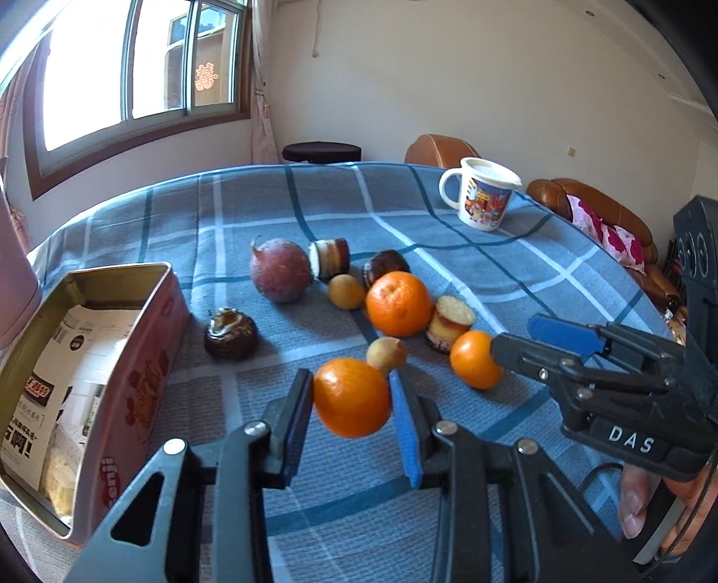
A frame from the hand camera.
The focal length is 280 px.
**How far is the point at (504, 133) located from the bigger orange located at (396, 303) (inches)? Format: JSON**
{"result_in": 104.0}

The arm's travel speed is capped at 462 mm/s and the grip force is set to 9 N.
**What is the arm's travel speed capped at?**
462 mm/s

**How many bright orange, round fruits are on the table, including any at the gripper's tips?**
There are three.

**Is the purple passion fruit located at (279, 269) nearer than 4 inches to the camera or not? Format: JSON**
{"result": false}

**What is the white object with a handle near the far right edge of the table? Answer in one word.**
Mug

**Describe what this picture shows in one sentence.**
A black gripper reaches over a table with a blue checked cloth, where various fruits, an open tin and a white cup are set out in a bright room.

